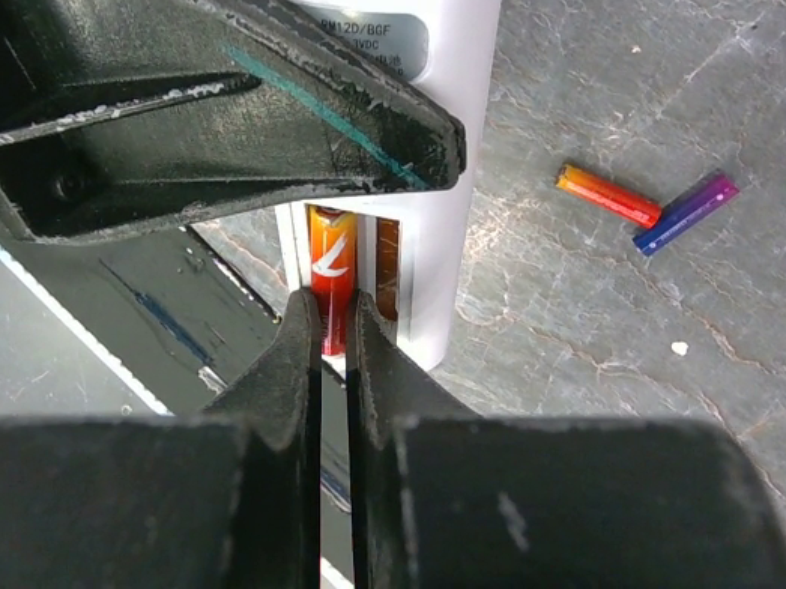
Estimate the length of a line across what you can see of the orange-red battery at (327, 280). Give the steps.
Physical span: about 1.0 cm
Endpoints: (311, 280), (355, 280)
Span in the image = 355 - 311 = 44 px
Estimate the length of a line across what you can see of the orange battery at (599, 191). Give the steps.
Physical span: about 4.4 cm
Endpoints: (559, 173), (659, 219)
Span in the image = sqrt((659 - 559)^2 + (219 - 173)^2) = 110 px
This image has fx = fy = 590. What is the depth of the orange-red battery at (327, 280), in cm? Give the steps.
Depth = focal length * physical span / span in the image = 590 * 1.0 / 44 = 13.4 cm
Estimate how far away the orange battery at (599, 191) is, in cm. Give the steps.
Depth = focal length * physical span / span in the image = 590 * 4.4 / 110 = 23.6 cm
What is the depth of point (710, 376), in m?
0.267
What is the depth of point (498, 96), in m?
0.252
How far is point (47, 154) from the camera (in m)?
0.109
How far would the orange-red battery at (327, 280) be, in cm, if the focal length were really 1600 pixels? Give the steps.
Depth = focal length * physical span / span in the image = 1600 * 1.0 / 44 = 36.4 cm
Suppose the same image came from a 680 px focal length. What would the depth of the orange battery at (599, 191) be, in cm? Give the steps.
Depth = focal length * physical span / span in the image = 680 * 4.4 / 110 = 27.2 cm
